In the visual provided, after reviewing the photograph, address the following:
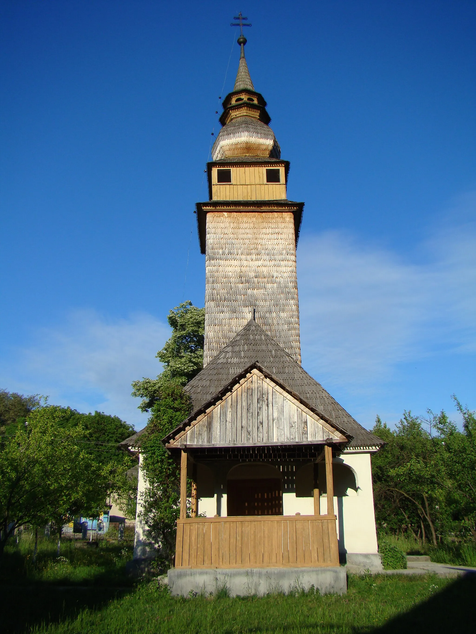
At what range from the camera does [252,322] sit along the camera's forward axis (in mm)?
15922

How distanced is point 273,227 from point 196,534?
13.3 m

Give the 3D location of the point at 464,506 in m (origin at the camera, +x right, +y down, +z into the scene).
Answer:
(6.01, 5.04, 12.79)

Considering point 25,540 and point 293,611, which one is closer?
point 293,611

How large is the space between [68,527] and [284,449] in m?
25.5

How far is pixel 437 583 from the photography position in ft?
33.6

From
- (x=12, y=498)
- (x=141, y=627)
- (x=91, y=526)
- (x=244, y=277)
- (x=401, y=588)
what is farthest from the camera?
(x=91, y=526)

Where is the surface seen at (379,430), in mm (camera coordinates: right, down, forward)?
(7852, 6313, 26672)

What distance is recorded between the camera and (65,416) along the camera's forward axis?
592 inches

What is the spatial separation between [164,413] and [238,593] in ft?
15.3

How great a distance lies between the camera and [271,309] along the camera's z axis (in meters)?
18.6

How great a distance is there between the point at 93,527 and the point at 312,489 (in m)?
31.4

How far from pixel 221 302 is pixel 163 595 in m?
11.0

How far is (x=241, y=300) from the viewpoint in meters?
18.8

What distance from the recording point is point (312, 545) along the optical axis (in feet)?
32.6

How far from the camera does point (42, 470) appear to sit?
39.4ft

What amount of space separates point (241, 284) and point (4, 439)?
29.6 m

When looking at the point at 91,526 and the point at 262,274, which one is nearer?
the point at 262,274

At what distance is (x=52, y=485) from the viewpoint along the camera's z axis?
12094 mm

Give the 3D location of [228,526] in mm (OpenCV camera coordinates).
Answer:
(-199, 4427, 10172)

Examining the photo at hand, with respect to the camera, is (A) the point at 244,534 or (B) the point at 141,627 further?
(A) the point at 244,534

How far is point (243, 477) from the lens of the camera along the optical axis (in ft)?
44.2

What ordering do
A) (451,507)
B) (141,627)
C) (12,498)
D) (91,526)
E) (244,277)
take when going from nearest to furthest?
1. (141,627)
2. (12,498)
3. (451,507)
4. (244,277)
5. (91,526)
